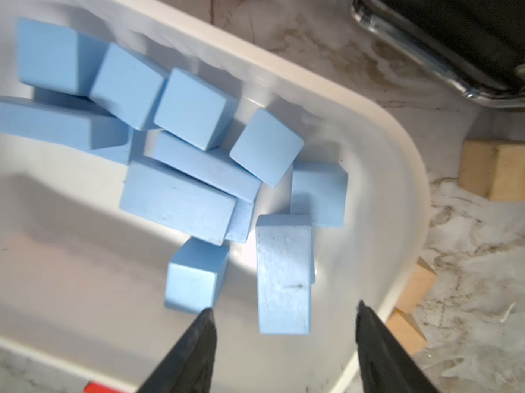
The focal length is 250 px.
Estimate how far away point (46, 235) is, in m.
0.171
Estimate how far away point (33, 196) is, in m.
0.170
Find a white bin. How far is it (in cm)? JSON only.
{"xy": [50, 266], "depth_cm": 15.7}
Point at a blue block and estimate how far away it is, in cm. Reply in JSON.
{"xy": [266, 148], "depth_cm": 13.3}
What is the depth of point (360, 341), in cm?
9.2
